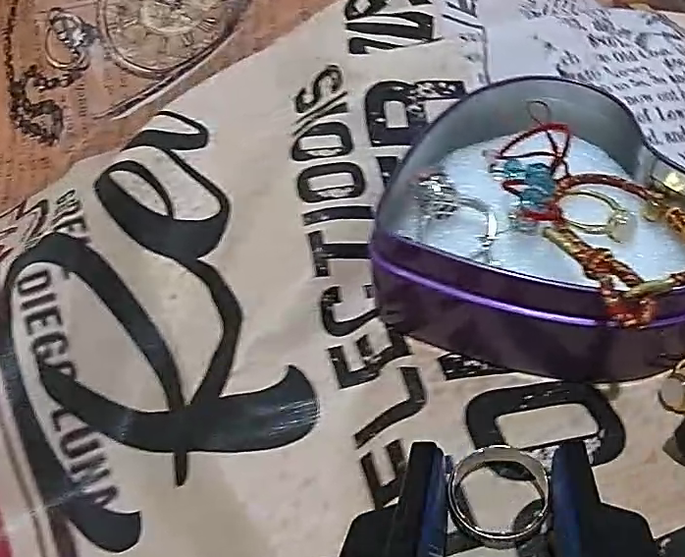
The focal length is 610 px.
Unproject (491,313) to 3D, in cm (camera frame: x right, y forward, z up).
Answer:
(3.6, 14.2, -0.8)

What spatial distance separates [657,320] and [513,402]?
0.135 ft

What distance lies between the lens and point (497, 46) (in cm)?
23.1

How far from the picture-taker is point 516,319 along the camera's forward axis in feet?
0.461

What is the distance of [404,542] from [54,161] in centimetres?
37.9

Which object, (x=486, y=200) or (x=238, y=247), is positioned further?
(x=238, y=247)

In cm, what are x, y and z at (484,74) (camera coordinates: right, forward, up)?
(5.3, 22.6, 8.2)

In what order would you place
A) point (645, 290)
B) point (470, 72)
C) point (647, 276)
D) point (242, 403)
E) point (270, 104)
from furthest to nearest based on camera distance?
point (270, 104) → point (470, 72) → point (242, 403) → point (647, 276) → point (645, 290)

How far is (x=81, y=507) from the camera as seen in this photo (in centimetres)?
15.8

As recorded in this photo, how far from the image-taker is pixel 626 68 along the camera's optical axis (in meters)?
0.236

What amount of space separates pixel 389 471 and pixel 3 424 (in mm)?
119

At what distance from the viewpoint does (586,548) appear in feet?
0.257

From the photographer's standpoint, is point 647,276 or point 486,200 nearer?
point 647,276

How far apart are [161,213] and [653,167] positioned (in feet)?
0.568

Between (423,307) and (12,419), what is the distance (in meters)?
0.129

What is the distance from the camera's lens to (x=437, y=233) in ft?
0.496

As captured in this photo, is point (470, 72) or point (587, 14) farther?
point (587, 14)

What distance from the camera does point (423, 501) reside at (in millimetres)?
98

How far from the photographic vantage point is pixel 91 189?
213 mm

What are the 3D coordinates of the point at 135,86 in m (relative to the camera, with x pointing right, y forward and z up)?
(-0.152, 0.397, 0.133)

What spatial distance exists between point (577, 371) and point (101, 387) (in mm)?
142

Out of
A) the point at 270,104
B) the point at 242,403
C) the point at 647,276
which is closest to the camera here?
the point at 647,276

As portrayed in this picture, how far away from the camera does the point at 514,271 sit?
138 mm
